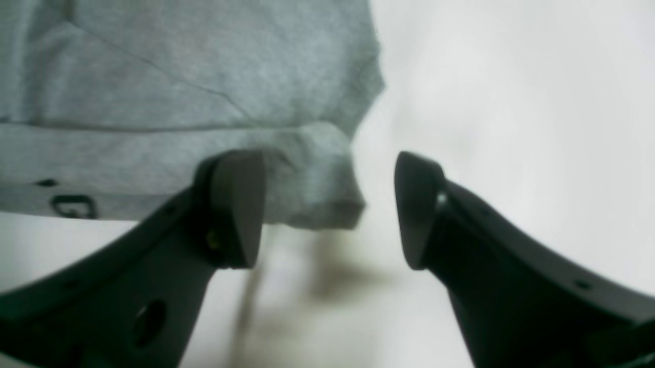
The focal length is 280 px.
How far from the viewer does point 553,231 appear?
204mm

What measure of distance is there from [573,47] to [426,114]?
0.122m

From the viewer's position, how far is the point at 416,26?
208mm

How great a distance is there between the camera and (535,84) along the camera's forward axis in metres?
0.208

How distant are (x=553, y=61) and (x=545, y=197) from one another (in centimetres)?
10.2

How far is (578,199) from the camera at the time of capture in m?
0.206

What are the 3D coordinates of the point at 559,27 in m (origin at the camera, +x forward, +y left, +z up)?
(0.207, -0.172, 0.117)

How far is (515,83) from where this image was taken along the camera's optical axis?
0.208 m

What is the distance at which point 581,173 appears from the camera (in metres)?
0.207

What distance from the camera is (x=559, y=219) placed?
0.205 metres

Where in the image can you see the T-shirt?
(179, 87)

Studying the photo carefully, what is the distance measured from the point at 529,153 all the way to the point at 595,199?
6.0 centimetres

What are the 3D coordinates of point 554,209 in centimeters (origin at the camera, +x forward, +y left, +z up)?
(20.5, -16.7, -1.9)

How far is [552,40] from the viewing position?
20.7cm

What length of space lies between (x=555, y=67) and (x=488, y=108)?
0.195ft
